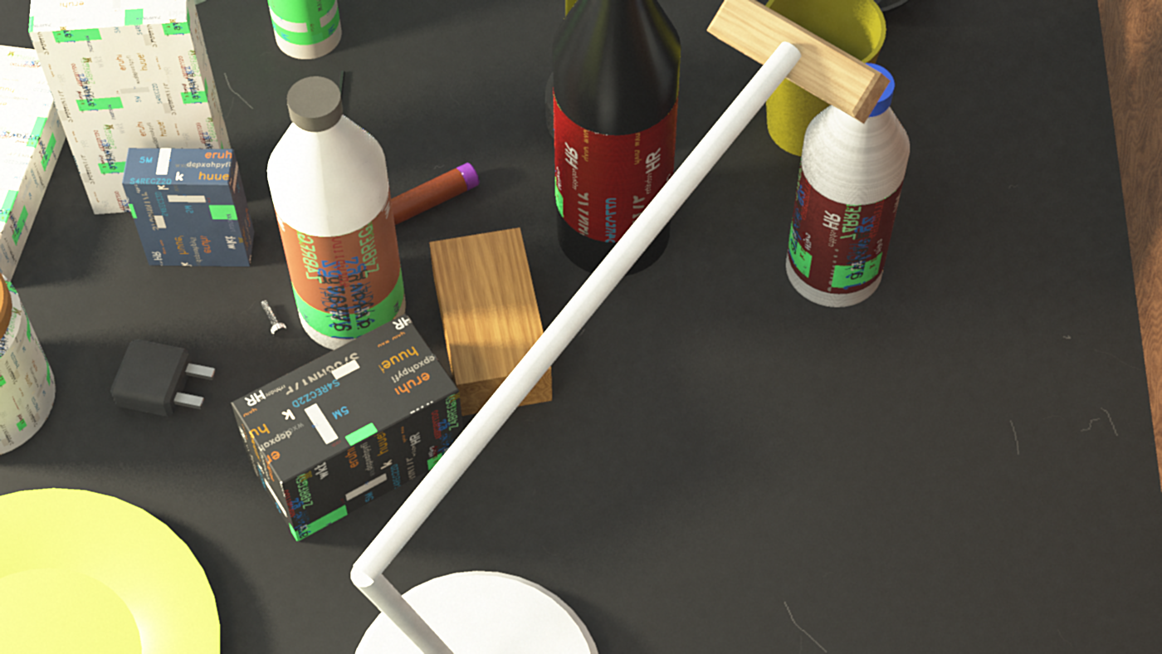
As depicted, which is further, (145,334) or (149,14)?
(145,334)

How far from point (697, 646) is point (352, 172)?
0.343 m

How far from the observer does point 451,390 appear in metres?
1.157

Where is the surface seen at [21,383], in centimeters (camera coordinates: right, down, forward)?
(-33.8, 3.4, 118.0)

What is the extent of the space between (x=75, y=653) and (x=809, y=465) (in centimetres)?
45.6

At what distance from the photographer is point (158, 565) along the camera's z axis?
1164 millimetres

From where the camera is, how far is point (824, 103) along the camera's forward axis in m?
1.282

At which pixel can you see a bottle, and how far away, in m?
(335, 218), 1.138 m

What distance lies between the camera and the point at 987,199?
132.4 cm

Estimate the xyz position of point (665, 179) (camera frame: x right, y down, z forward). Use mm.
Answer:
(53, -93, 1229)

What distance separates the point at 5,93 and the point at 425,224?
0.985ft

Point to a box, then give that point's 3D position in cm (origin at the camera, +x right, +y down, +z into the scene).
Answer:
[126,84], at (-28.2, -15.0, 121.1)

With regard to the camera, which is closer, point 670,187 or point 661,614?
point 670,187

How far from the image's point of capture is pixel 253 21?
141.2 centimetres

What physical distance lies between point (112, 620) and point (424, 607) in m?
0.186

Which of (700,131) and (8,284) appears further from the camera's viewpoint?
(700,131)

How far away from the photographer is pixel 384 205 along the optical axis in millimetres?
1166

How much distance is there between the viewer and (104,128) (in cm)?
124.4

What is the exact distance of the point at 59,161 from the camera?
1344 mm
